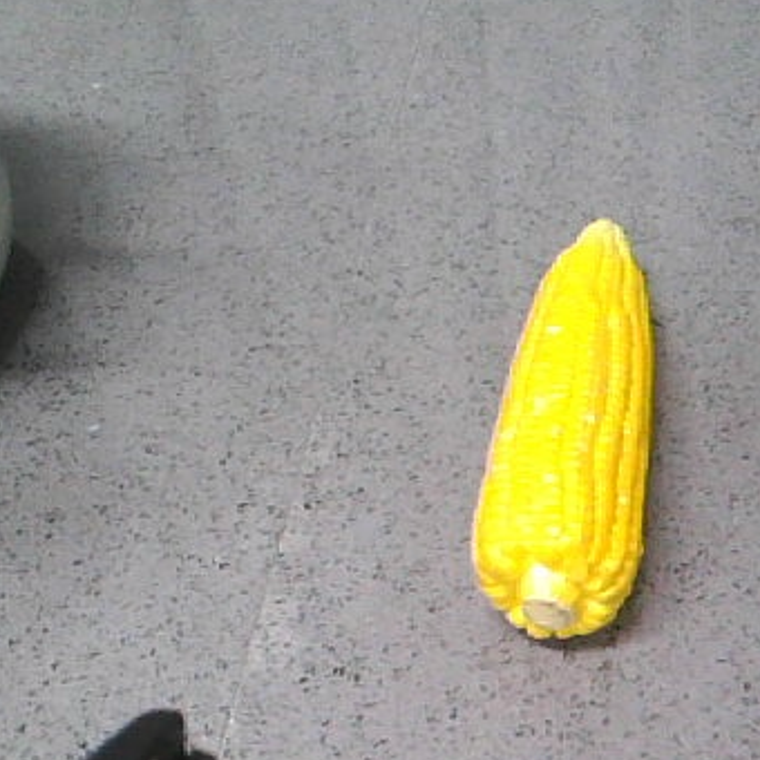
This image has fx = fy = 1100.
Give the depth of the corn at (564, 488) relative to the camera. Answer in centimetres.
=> approximately 31.4 centimetres
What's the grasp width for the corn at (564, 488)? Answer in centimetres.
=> approximately 4.8 centimetres
